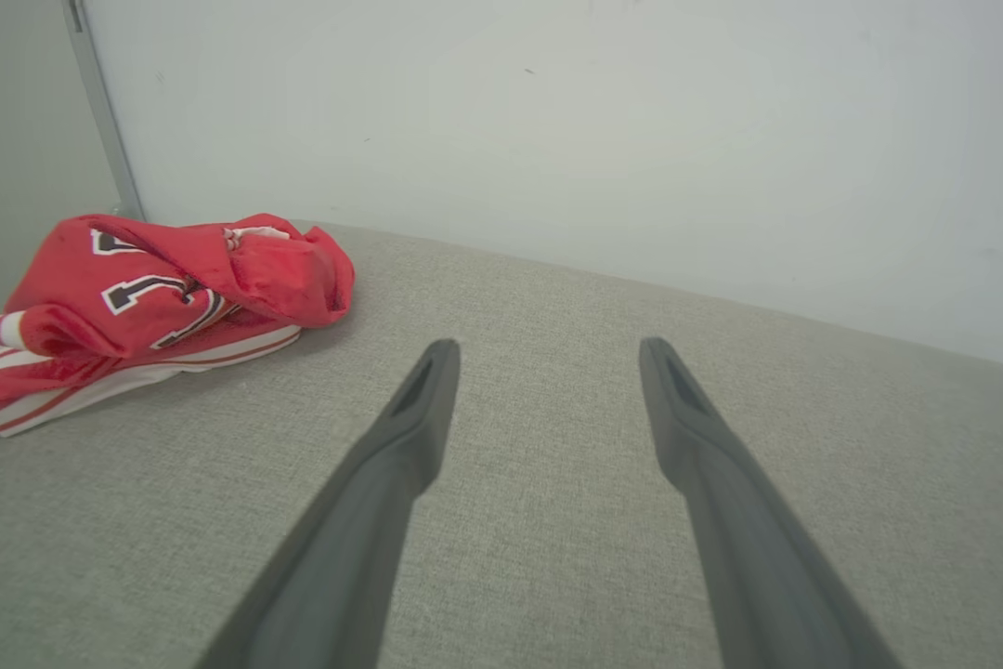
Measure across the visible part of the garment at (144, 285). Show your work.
Physical size ≈ 9.0 cm
Opposite edges: (123, 218), (173, 375)
Apparent size = √((173 − 123)² + (375 − 218)²) = 165 px
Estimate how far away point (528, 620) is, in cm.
18.6
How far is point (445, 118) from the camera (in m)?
0.587
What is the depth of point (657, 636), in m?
0.188
